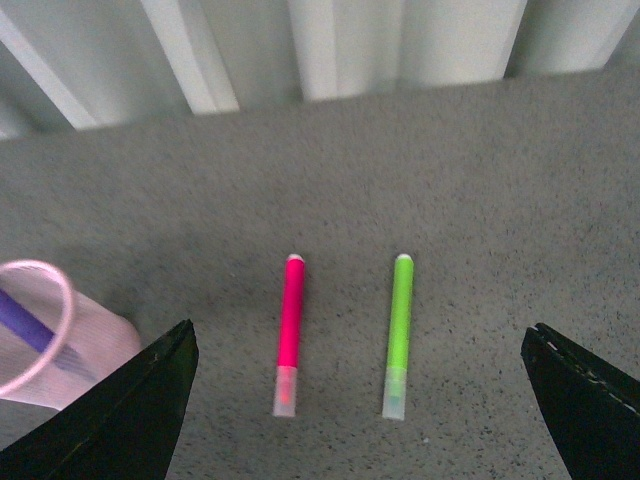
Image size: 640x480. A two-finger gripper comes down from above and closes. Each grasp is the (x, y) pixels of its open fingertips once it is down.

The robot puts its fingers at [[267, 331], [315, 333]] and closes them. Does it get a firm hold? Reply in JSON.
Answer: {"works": true}

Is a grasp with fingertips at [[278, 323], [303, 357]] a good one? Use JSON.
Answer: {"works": false, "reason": "slips"}

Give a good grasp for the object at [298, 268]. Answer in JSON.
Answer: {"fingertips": [[270, 327], [314, 327]]}

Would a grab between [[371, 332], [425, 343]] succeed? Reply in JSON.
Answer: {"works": true}

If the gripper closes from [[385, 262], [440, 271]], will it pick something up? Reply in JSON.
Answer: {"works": false, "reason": "off_balance"}

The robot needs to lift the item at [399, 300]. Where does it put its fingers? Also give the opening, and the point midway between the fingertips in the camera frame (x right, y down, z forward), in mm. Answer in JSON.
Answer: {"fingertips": [[374, 323], [424, 328]], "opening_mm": 40, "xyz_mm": [64, 66, 322]}

